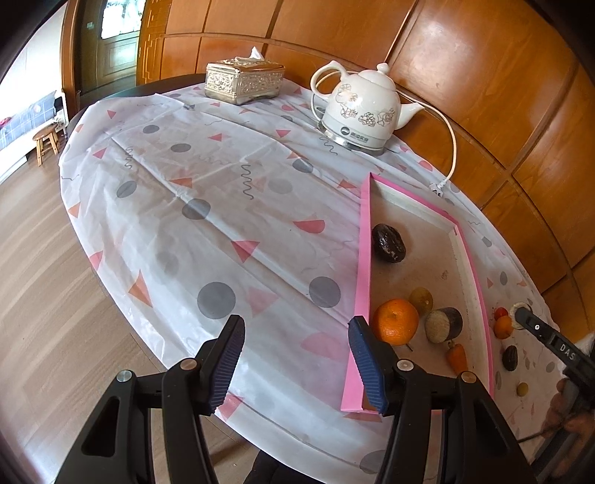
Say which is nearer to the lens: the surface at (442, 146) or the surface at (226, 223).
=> surface at (226, 223)
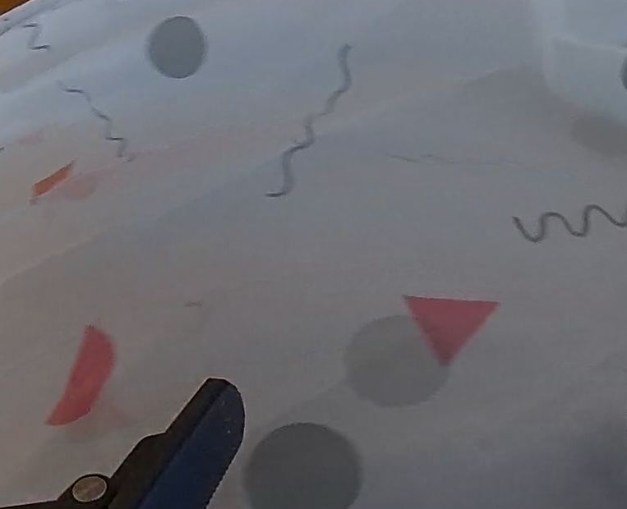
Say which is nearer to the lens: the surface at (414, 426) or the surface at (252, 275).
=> surface at (414, 426)
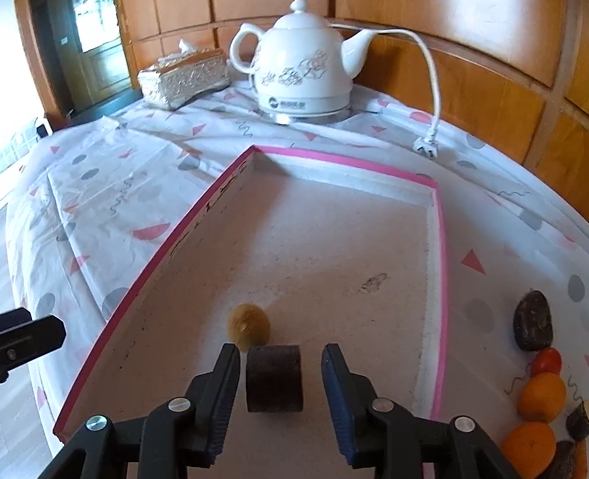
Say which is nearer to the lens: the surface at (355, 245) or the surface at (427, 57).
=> surface at (355, 245)
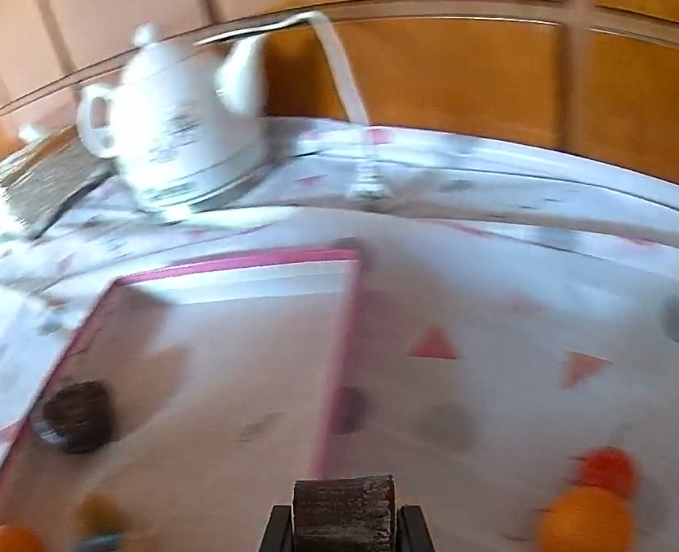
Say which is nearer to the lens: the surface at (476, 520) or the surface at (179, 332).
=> surface at (476, 520)
